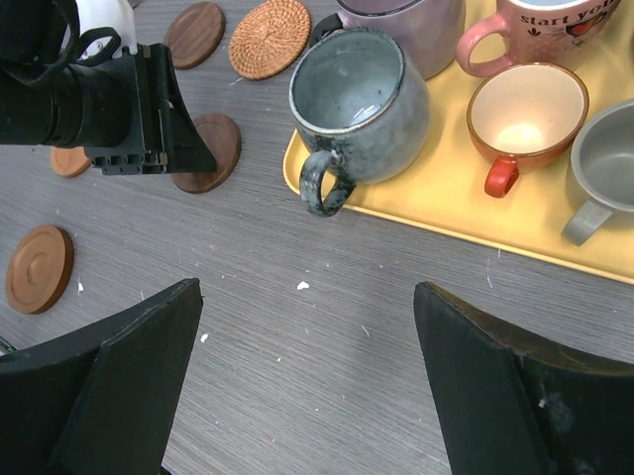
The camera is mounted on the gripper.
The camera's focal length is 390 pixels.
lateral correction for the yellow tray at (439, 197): right
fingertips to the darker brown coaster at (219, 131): 11.8 inches
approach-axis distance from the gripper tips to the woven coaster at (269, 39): 13.4 inches
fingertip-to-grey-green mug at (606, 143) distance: 8.6 inches
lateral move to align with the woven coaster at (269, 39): left 1.6 inches
